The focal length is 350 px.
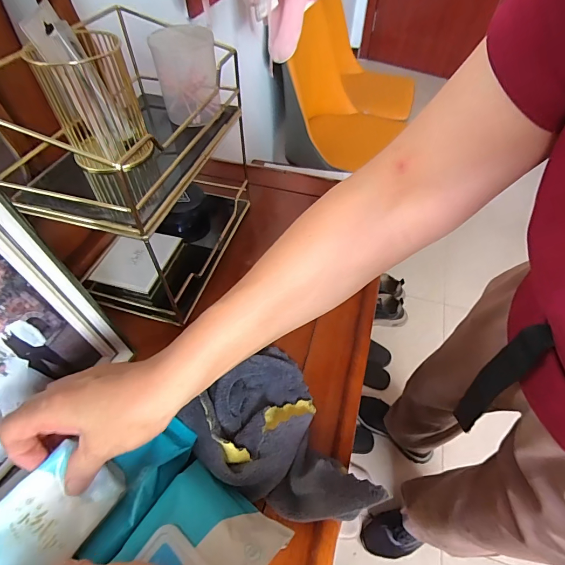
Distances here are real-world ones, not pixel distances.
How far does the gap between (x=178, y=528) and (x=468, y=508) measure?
0.52m

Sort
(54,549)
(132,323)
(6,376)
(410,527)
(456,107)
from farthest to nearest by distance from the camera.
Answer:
(410,527) > (132,323) > (6,376) > (54,549) > (456,107)

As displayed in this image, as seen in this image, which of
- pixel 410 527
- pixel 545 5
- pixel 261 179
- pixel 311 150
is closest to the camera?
pixel 545 5

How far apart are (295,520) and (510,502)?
0.36 meters

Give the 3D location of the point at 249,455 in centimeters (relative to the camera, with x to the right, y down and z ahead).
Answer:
(-3.0, 15.6, 31.6)

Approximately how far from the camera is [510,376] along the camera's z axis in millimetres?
384

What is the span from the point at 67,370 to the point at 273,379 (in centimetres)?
20.5

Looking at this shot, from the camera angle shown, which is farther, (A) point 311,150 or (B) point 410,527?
(A) point 311,150

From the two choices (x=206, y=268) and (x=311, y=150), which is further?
(x=311, y=150)

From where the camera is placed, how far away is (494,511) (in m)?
0.52

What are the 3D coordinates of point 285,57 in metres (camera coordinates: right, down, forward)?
(0.009, -0.703, 1.101)

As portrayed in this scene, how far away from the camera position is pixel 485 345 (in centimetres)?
51.0

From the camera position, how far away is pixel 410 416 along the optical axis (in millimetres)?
1026

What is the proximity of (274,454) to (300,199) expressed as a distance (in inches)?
16.49

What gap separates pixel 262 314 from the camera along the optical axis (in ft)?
0.88

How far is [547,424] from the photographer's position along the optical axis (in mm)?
377

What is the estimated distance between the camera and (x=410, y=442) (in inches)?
41.43

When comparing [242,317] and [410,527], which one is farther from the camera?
[410,527]

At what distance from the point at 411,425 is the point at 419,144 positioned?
0.97m

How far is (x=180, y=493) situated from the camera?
0.29m

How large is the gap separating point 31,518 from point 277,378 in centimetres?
22.9

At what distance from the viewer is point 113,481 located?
288 mm

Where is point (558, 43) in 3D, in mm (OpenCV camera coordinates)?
(133, -115, 170)
